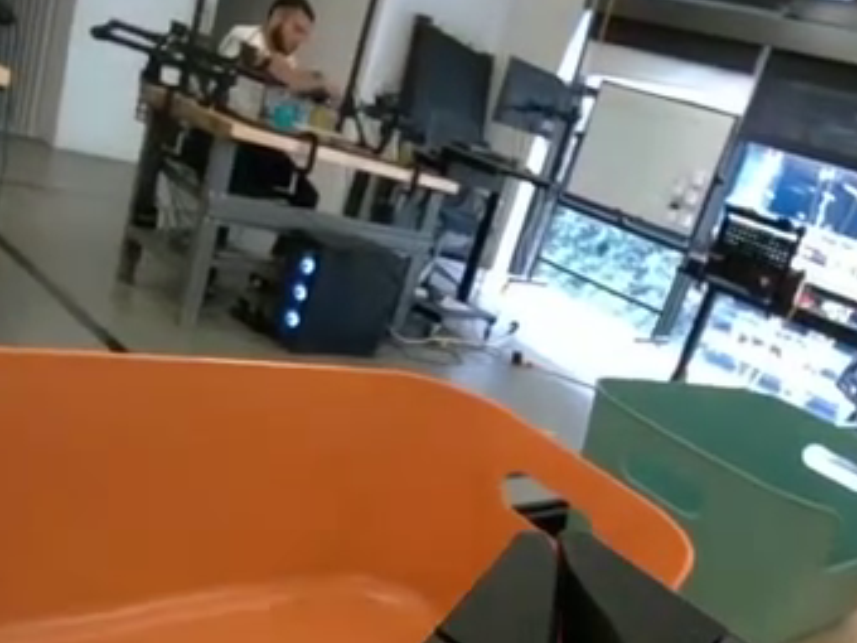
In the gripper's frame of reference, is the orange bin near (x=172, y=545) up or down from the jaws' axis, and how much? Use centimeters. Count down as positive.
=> 11.6
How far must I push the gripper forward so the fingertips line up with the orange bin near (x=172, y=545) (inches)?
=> 8.8
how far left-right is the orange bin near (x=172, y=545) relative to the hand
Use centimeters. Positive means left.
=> 14.6
